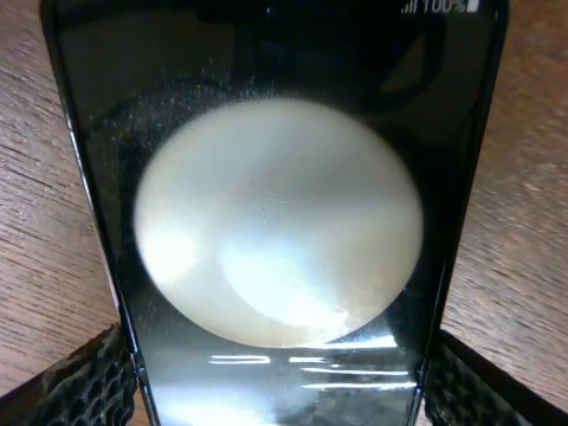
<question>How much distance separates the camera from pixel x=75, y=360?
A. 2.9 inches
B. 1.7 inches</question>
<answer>A</answer>
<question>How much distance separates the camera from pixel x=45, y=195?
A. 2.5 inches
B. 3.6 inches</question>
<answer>B</answer>
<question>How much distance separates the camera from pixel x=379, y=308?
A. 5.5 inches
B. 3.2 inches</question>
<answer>B</answer>
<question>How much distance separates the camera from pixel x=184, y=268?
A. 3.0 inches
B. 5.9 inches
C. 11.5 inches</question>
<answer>A</answer>
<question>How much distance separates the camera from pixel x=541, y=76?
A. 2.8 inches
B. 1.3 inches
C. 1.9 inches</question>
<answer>A</answer>
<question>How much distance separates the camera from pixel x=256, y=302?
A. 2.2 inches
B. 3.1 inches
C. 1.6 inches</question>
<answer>B</answer>
